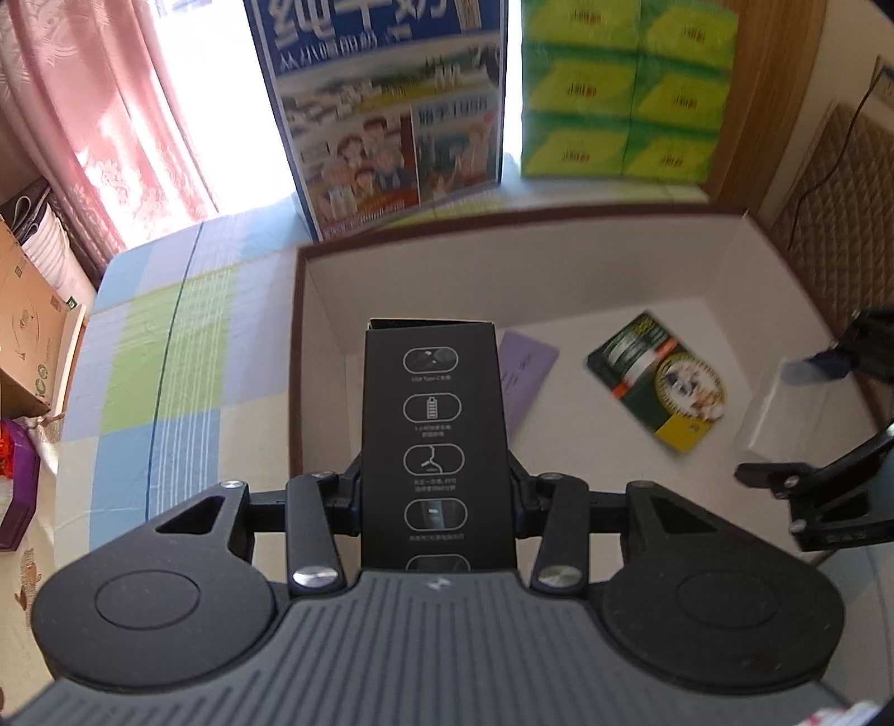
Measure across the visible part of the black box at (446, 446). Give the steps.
Real size ≈ 4.1 cm
Opposite edges: (362, 446), (506, 446)
Size in pixels = 506 − 362 = 144 px
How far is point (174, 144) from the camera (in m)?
0.98
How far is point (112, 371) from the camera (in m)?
0.33
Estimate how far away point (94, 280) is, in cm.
113.7
